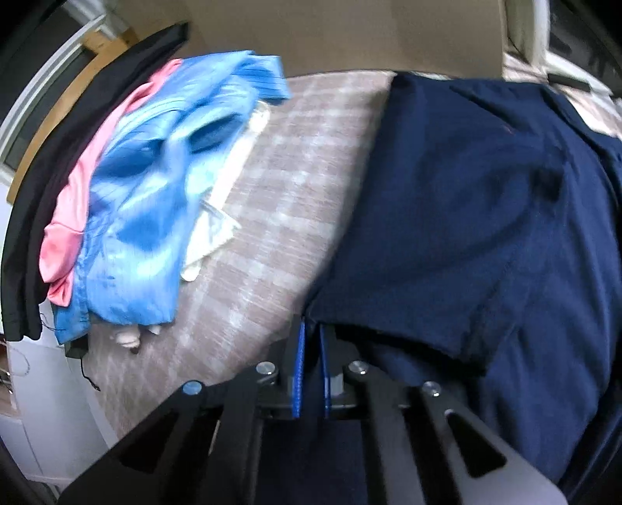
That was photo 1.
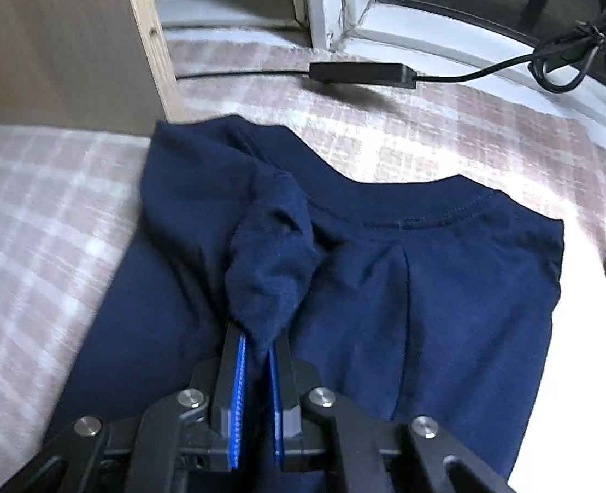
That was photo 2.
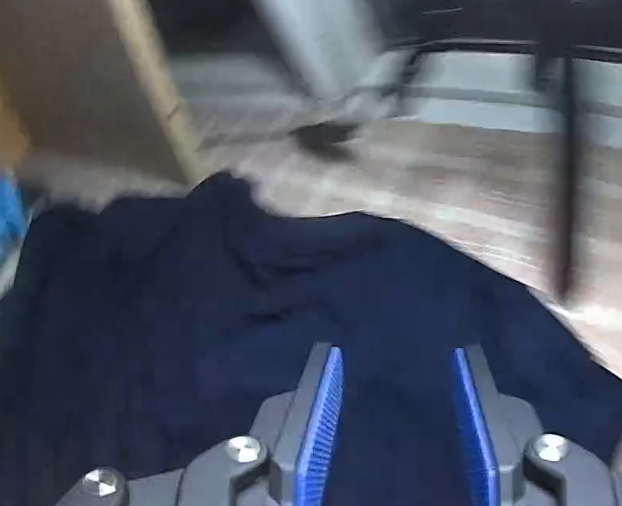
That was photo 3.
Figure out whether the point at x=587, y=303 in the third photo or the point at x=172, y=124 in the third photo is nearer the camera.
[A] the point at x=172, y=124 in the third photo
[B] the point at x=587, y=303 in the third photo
[B] the point at x=587, y=303 in the third photo
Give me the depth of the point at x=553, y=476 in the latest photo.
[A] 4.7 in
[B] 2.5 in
[B] 2.5 in
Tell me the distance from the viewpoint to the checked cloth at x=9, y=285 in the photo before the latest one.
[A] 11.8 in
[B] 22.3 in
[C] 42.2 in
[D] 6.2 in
[D] 6.2 in
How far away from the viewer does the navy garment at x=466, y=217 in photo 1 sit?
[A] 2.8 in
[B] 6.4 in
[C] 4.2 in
[C] 4.2 in
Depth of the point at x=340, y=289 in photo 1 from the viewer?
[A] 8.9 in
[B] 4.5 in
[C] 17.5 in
[B] 4.5 in
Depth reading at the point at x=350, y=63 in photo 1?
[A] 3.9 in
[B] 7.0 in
[B] 7.0 in
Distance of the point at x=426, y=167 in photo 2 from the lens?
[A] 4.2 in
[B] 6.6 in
[B] 6.6 in
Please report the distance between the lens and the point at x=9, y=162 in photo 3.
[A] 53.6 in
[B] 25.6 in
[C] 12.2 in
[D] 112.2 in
[B] 25.6 in
